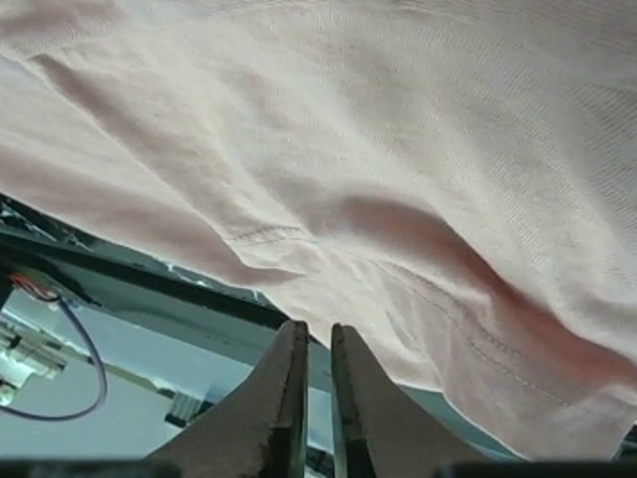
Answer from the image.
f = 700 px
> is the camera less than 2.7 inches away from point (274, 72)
No
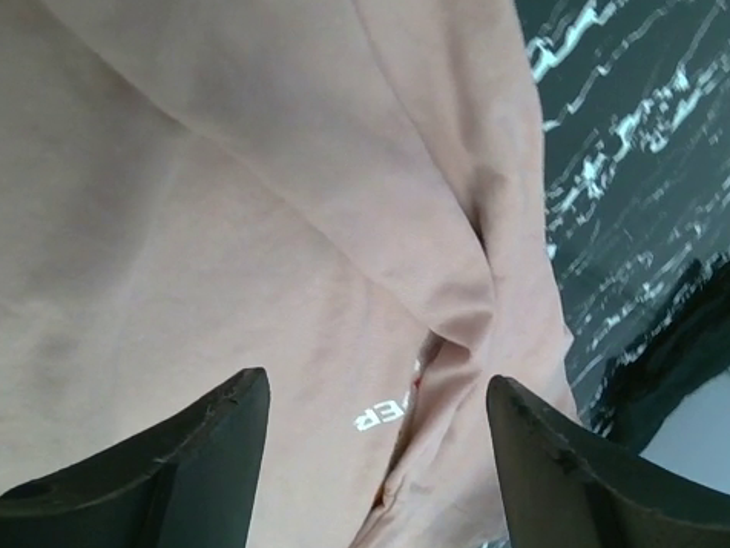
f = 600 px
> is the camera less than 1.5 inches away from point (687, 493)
No
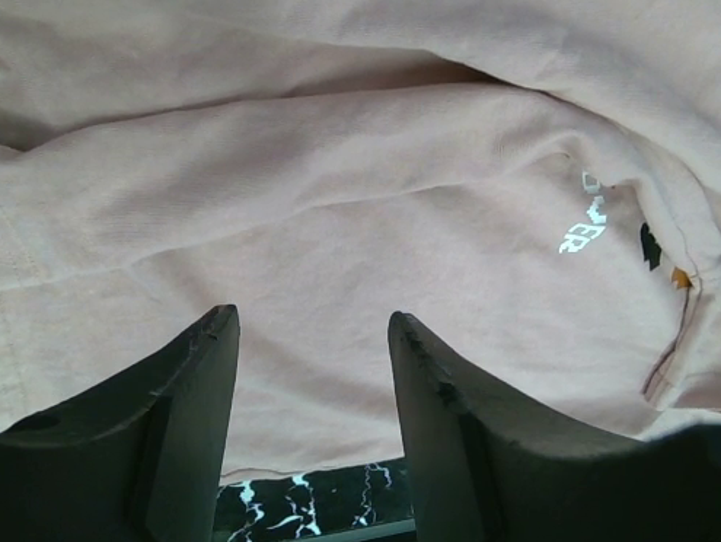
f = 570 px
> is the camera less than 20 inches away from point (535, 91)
Yes
